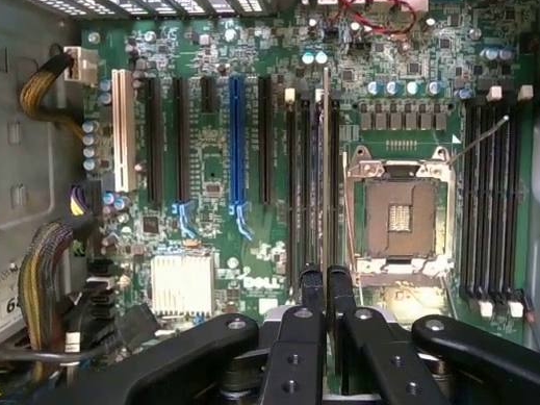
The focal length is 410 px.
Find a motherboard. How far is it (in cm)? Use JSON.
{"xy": [258, 149], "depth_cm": 29.2}
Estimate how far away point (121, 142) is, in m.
0.29
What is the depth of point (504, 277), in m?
0.29
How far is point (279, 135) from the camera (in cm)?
29.5
